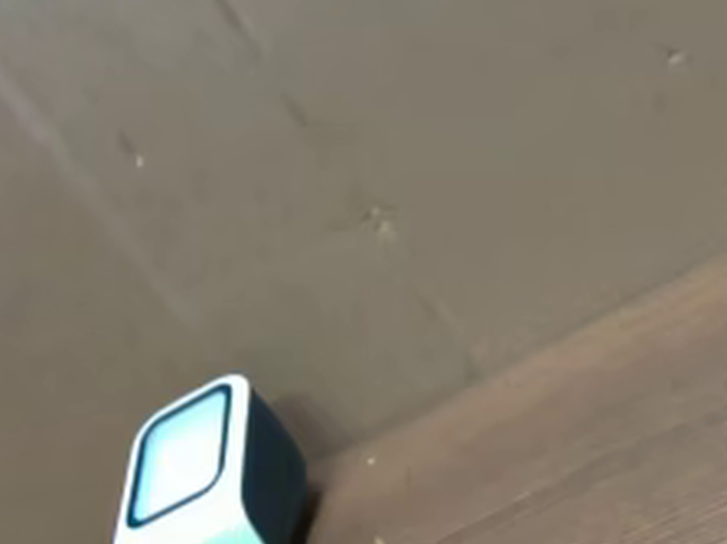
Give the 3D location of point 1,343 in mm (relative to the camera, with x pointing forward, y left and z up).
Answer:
(726, 233, -48)

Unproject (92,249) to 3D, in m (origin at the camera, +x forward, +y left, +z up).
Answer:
(0.682, 0.164, 0.013)

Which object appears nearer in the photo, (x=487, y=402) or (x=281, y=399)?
(x=487, y=402)

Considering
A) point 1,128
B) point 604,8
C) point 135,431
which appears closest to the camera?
point 604,8

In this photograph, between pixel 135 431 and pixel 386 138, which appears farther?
pixel 135 431

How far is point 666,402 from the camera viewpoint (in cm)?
49.7

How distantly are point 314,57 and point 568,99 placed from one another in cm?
14.3

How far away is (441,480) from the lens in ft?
1.882

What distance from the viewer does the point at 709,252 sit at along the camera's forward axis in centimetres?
59.9

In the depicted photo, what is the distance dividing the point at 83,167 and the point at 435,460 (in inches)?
10.75

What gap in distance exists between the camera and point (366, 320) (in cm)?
66.4

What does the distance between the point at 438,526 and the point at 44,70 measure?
13.56 inches

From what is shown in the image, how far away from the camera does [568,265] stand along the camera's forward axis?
2.039 ft

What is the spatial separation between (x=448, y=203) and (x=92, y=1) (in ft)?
0.737

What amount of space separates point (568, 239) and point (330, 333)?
0.534 ft

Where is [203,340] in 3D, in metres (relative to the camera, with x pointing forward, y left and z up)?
(0.694, 0.099, -0.045)

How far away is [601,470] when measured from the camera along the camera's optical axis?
1.578 feet

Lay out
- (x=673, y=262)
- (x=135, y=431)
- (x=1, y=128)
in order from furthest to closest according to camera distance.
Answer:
(x=135, y=431) → (x=1, y=128) → (x=673, y=262)

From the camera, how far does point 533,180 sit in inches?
23.83

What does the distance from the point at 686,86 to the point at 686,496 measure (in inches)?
9.65

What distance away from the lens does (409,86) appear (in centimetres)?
59.9

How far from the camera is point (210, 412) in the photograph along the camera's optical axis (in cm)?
63.5

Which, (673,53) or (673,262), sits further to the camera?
(673,262)
